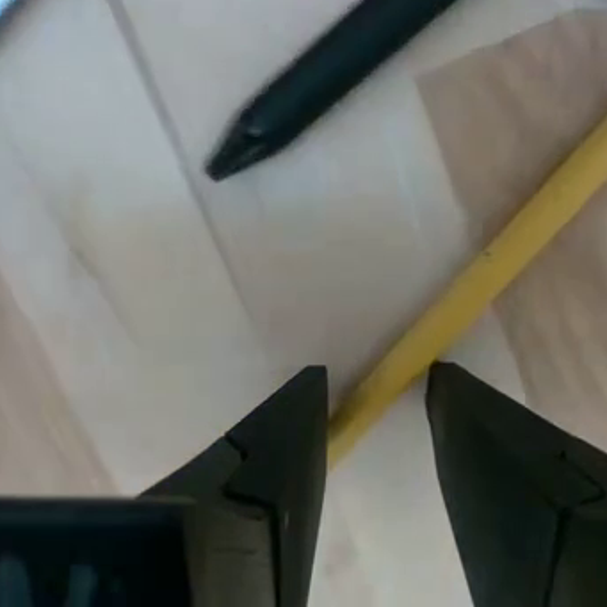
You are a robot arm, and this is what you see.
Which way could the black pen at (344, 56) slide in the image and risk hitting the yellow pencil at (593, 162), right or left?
Right.

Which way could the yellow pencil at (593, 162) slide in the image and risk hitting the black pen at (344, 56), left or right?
Left.

